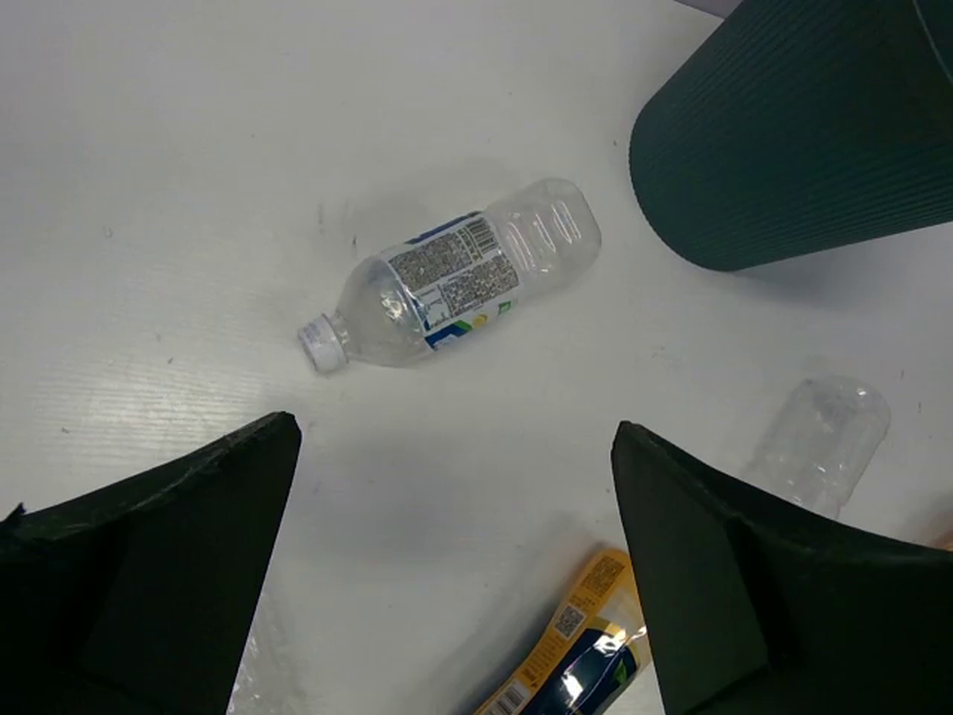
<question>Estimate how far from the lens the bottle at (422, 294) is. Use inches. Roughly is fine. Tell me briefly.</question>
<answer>From the viewpoint of this photo, the bottle at (422, 294) is 13 in away.</answer>
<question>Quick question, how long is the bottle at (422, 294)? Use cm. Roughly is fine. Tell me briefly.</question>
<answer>The length of the bottle at (422, 294) is about 19 cm.</answer>
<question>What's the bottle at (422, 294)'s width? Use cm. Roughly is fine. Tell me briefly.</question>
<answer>A grasp on the bottle at (422, 294) requires a jaw opening of about 6 cm.</answer>
